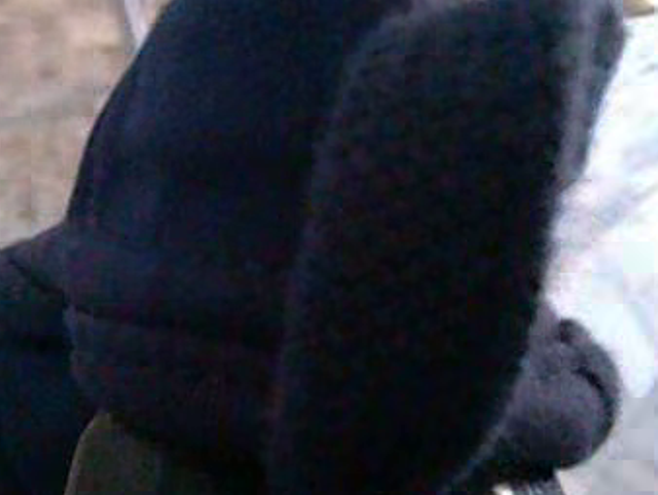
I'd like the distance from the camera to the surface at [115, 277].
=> The scene depth at the surface at [115, 277] is 6.6 cm.
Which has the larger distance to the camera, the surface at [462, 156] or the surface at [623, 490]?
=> Of the surface at [462, 156] and the surface at [623, 490], the camera is farther from the surface at [623, 490].
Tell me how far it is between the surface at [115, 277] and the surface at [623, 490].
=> Going straight from the surface at [115, 277] to the surface at [623, 490] covers 89.9 cm.
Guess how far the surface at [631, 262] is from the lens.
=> The scene depth at the surface at [631, 262] is 108.7 cm.
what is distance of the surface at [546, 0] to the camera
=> The surface at [546, 0] lies at roughly 6.4 cm from the camera.
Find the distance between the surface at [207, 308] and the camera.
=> Measured from the camera, the surface at [207, 308] is 6.2 cm away.
